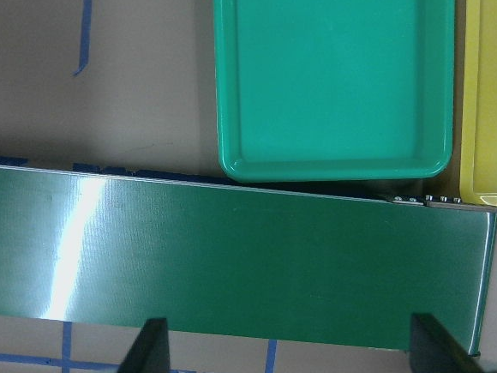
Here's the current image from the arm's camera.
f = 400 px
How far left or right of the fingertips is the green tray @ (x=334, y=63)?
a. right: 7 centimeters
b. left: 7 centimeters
a. right: 7 centimeters
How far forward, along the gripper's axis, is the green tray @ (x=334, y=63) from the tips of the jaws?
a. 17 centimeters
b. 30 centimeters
b. 30 centimeters
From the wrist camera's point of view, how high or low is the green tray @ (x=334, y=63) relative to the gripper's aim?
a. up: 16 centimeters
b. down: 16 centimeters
a. up: 16 centimeters
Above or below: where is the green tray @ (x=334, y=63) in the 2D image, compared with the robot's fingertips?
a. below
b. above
b. above
